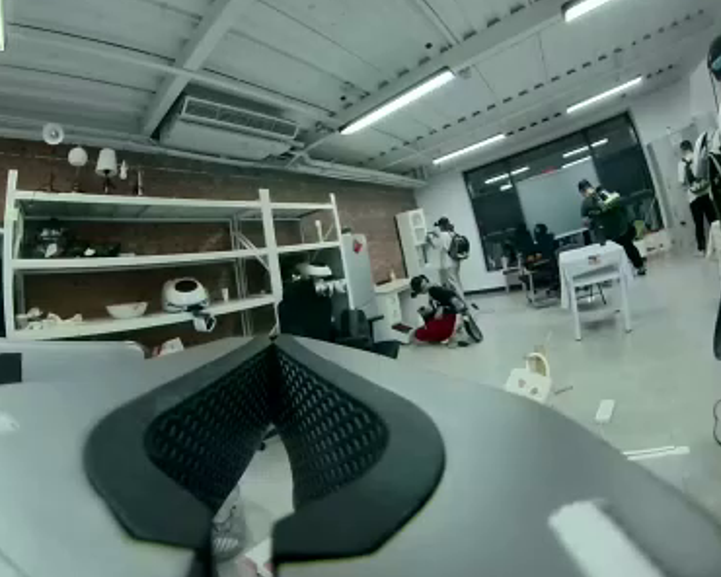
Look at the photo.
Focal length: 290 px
how far away is the spot at pixel [203, 151] from the camera in this shot Answer: 2.35 m.
how far away is the spot at pixel [421, 127] from the camera in this shot Answer: 3.87 m.
how far away is the spot at pixel [419, 254] from the camera in this shot Answer: 5.60 m.
how far away is the spot at pixel [168, 133] from the camera in this shot Answer: 1.83 m.
